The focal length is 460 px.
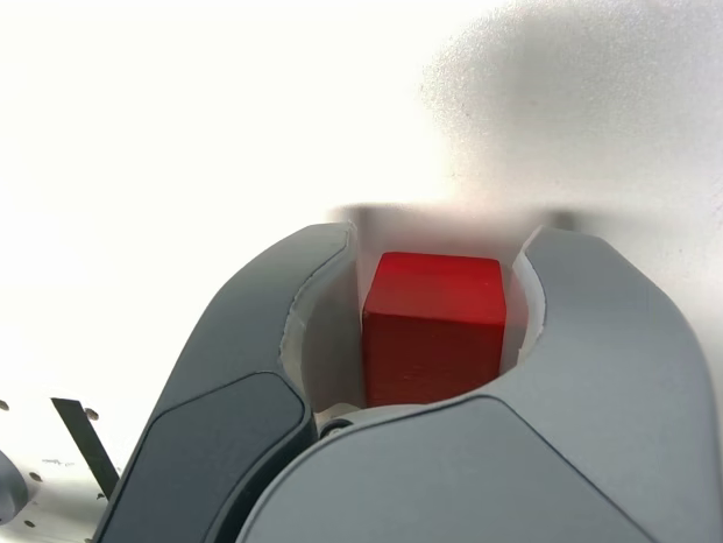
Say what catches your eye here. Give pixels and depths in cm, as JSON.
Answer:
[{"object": "red cube", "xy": [434, 326], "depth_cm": 12.4}]

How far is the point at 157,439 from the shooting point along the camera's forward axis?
67mm

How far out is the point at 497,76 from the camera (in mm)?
128

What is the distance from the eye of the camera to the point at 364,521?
0.05m

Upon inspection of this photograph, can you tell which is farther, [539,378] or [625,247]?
[625,247]

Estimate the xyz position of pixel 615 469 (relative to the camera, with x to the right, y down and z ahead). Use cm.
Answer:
(3.0, 2.3, 5.4)

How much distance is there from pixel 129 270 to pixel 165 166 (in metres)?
0.06

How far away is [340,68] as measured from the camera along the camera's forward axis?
136mm

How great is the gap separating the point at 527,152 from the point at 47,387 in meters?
0.27

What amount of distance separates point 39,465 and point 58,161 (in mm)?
225

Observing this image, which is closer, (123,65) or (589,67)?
(589,67)

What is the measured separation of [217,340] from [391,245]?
9.0 centimetres

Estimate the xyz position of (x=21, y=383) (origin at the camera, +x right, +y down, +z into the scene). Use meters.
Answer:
(-0.192, 0.063, 0.251)

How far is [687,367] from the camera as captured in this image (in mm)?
66

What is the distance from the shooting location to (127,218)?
0.18m

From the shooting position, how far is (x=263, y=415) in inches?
2.70

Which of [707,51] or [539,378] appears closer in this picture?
[539,378]

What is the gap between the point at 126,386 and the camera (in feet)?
0.76
